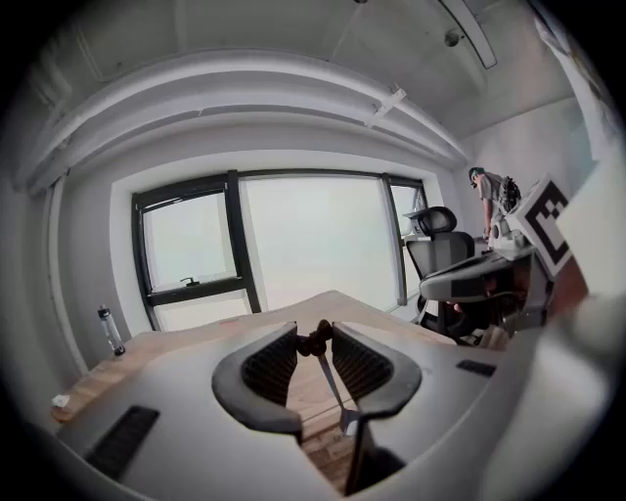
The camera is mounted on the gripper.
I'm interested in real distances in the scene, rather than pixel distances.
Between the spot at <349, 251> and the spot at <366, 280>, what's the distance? It's about 0.4 m.
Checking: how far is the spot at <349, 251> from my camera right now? 1.5 m.
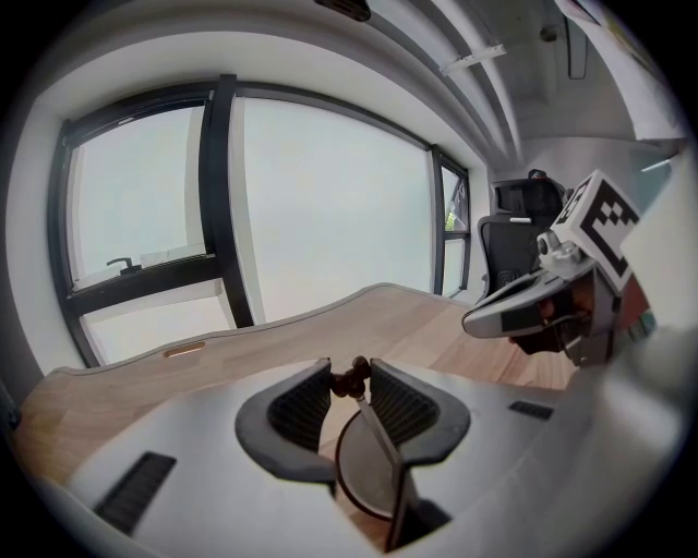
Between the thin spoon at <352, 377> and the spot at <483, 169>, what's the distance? It's about 2.7 m.
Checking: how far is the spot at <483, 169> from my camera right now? 1.5 m.
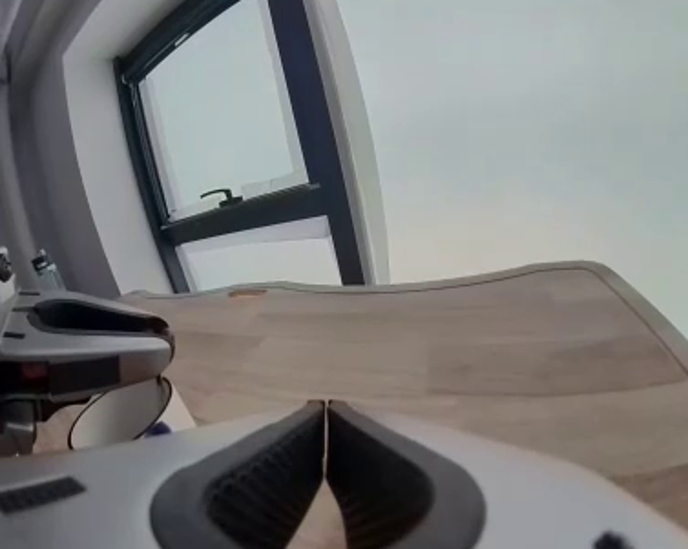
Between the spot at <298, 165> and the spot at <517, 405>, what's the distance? It's about 0.9 m.
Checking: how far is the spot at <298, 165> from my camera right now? 0.9 m.
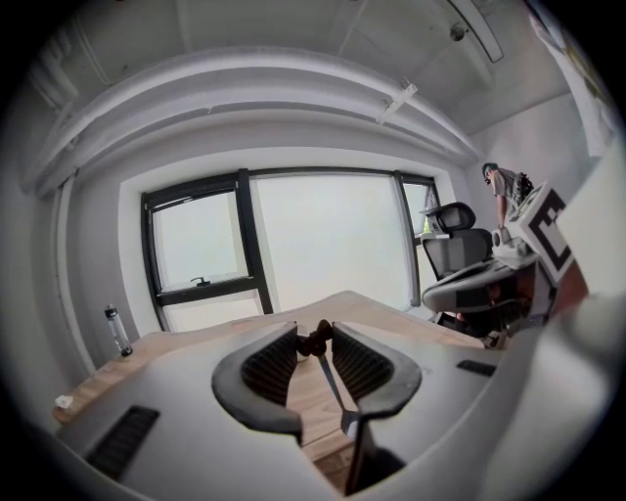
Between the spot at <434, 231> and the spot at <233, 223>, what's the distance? It's about 1.4 m.
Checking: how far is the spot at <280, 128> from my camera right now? 0.9 m.
